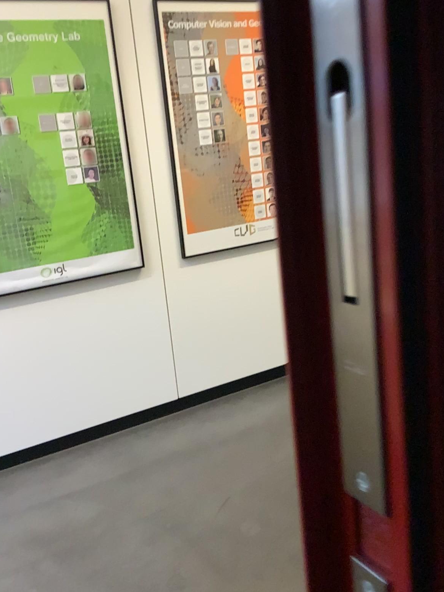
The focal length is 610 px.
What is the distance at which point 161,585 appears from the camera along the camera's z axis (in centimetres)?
207

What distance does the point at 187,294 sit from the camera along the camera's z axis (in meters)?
3.29

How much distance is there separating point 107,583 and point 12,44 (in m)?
2.19

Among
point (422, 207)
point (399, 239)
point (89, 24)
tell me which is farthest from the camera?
point (89, 24)

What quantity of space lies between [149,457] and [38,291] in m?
0.94

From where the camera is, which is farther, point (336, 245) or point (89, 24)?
point (89, 24)

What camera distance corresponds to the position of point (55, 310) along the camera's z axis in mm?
2932

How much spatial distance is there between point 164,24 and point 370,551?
301cm

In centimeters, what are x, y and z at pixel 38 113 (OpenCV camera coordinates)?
(-83, -83, 270)

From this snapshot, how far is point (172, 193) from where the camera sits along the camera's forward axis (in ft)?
10.3

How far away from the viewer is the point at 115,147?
2909 mm

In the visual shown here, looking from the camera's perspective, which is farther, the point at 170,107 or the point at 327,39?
the point at 170,107

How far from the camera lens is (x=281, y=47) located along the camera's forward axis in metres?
0.25

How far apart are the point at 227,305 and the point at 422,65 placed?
319cm

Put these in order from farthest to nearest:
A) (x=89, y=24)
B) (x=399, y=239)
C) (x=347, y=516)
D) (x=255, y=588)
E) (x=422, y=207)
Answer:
(x=89, y=24)
(x=255, y=588)
(x=347, y=516)
(x=399, y=239)
(x=422, y=207)

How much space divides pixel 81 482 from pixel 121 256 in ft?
3.51

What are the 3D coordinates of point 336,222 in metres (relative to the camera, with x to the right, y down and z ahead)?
(0.05, -0.03, 0.27)

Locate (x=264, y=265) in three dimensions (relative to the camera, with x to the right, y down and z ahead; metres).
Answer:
(0.25, -0.18, 3.51)

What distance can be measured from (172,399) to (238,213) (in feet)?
3.55

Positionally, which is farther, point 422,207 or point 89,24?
point 89,24

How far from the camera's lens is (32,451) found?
3.01m

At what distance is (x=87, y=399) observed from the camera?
3111mm

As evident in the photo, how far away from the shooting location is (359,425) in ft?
1.03
